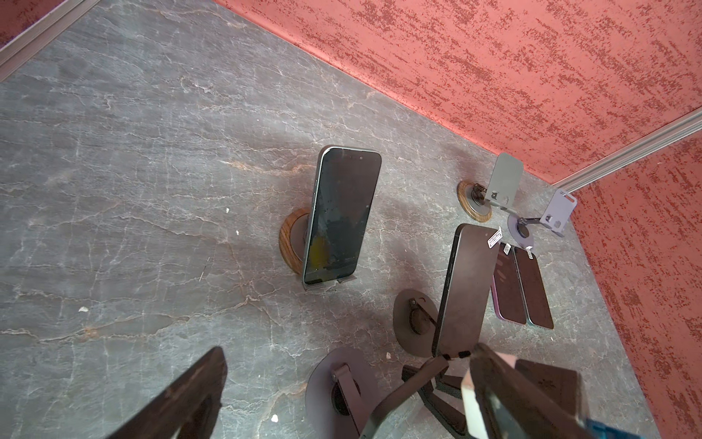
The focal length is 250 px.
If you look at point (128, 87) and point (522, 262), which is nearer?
point (128, 87)

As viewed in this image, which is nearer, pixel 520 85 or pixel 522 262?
pixel 522 262

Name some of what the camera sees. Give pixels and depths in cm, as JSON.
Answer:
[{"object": "thin curved strip", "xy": [402, 395], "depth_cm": 15.2}, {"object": "phone stand", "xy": [333, 383], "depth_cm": 27.0}]

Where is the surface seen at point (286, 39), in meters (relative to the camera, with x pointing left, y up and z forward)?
(0.127, 0.340, 0.505)

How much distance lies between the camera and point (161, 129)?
11.93 inches

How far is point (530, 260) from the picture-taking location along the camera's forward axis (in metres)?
0.525

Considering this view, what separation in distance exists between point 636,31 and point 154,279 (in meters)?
0.837

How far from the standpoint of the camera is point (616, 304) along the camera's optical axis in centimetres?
63.9

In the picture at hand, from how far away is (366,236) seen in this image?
0.375 metres

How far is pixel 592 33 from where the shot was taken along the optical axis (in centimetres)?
46.1

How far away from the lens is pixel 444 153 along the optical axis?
0.571 meters

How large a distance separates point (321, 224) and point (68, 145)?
0.271 meters

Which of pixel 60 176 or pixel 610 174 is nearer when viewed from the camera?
pixel 60 176

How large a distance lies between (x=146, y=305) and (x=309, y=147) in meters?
0.275

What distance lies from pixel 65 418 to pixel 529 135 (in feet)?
3.000

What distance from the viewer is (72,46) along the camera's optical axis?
0.298 metres

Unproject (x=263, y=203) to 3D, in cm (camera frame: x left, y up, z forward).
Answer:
(11.0, 1.8, 32.2)

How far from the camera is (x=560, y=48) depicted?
0.485 metres
